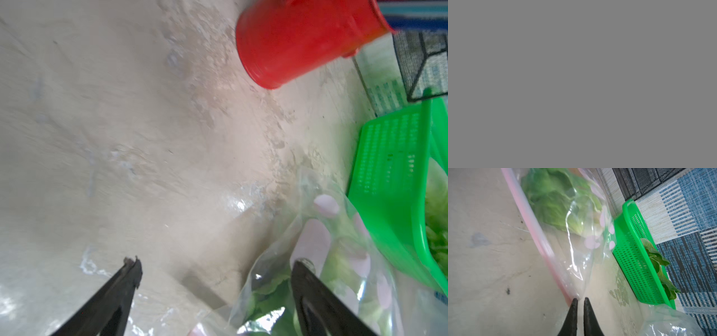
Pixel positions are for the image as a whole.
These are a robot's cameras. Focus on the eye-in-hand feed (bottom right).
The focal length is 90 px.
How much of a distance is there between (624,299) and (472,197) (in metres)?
0.388

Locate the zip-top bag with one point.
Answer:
(579, 261)

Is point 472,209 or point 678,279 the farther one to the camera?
point 678,279

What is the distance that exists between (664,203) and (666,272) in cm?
31.1

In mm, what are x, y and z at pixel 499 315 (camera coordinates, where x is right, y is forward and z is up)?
(-88, 101, -64)

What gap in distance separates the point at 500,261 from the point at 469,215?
58 mm

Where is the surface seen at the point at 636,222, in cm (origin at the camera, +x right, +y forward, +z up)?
(25.8, 43.5, 12.3)

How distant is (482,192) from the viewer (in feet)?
0.400

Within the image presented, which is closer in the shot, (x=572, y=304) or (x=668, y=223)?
(x=572, y=304)

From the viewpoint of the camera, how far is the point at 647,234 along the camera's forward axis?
440 millimetres

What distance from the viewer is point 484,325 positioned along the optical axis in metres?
0.092

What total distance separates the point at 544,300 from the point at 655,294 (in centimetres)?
33.5

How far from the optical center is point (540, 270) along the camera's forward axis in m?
0.145

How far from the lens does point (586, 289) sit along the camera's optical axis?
19.8 cm

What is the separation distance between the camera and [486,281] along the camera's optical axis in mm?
102

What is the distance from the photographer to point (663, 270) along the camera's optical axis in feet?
1.467

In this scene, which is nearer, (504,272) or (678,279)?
(504,272)

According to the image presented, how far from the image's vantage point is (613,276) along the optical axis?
0.296 metres
